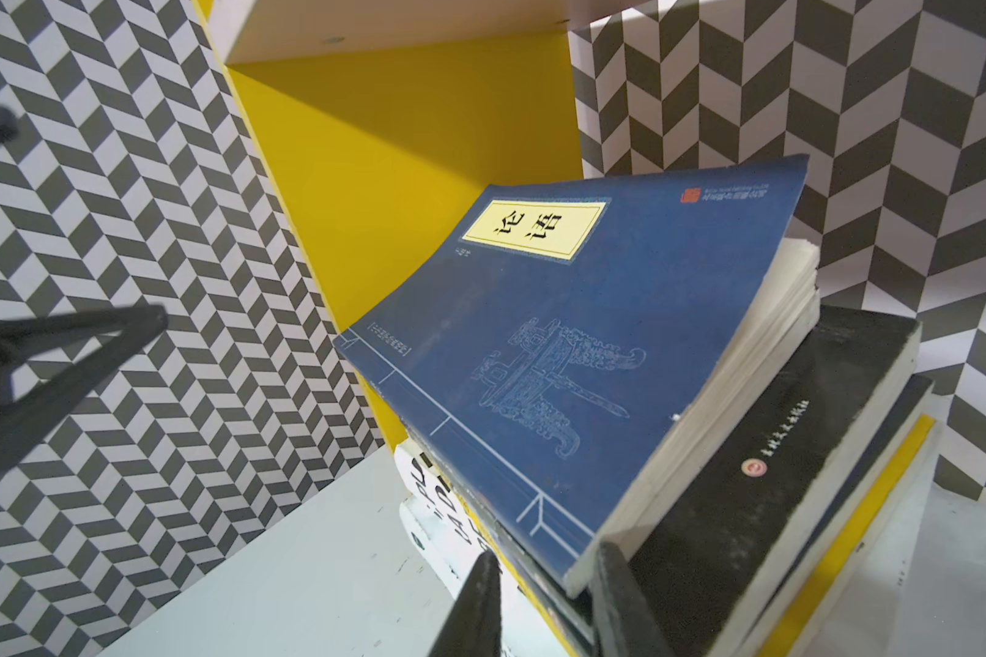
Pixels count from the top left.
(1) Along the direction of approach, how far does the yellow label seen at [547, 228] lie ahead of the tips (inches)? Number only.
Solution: 5.0
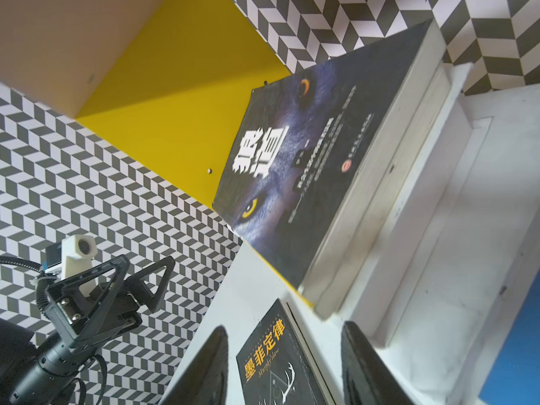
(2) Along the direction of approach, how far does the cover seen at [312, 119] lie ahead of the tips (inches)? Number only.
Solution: 5.0
